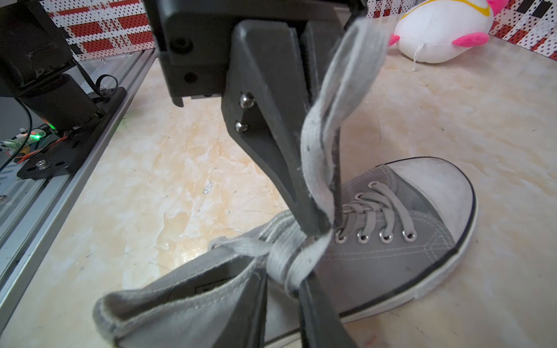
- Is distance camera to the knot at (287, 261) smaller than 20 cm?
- yes
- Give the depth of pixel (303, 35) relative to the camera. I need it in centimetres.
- 8.0 cm
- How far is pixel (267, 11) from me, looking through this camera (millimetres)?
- 73 mm
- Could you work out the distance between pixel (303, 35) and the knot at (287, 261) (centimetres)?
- 9.1 cm
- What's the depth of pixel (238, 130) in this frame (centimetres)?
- 10.5 cm
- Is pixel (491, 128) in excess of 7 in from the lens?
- yes
